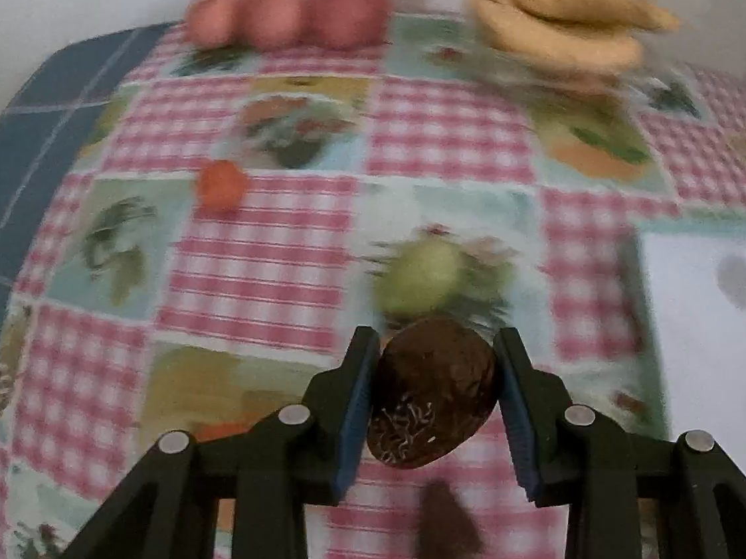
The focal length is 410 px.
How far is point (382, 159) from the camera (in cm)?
28.8
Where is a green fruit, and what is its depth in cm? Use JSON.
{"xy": [425, 271], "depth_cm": 21.1}
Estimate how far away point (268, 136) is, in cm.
29.4
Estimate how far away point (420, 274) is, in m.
0.211
